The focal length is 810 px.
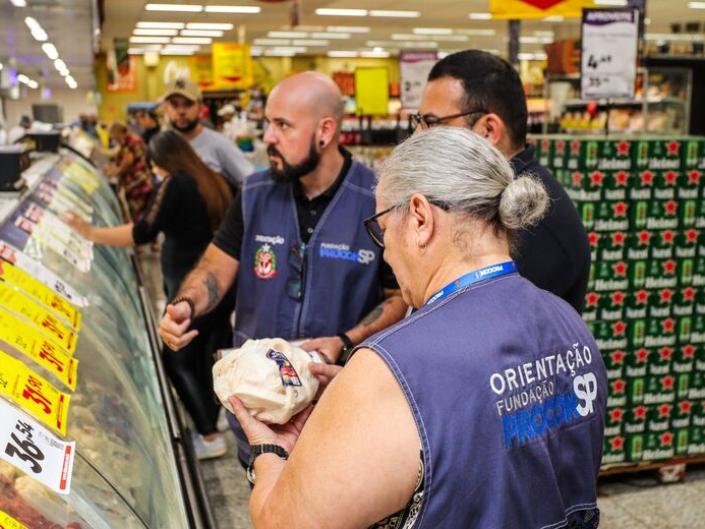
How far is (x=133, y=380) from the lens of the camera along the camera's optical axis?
269cm

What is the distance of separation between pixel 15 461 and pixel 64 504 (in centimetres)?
13

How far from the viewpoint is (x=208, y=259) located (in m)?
2.78

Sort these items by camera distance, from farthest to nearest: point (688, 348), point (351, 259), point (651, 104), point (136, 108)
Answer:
point (136, 108), point (651, 104), point (688, 348), point (351, 259)

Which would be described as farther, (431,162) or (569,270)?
(569,270)

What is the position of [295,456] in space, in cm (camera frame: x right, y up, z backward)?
(-9, -30, -127)

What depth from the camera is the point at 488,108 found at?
89.2 inches

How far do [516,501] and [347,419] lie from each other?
308mm

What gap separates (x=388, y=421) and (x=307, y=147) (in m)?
1.54

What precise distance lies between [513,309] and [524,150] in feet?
3.53

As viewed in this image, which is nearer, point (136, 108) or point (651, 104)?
point (651, 104)

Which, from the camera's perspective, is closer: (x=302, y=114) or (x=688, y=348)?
(x=302, y=114)

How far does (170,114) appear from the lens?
5349 millimetres

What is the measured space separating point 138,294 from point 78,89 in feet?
92.7

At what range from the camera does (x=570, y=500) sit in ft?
4.64

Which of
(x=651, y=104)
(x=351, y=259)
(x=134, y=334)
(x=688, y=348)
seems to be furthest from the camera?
(x=651, y=104)

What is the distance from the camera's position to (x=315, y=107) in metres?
2.60

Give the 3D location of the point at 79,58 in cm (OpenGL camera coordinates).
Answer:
(-409, 309, -1220)

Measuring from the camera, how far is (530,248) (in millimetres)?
2083

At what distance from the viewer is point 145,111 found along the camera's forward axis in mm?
10341

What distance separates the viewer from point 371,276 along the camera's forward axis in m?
2.55

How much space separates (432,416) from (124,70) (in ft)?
74.5

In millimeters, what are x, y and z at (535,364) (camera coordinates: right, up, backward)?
(292, -160, -1288)
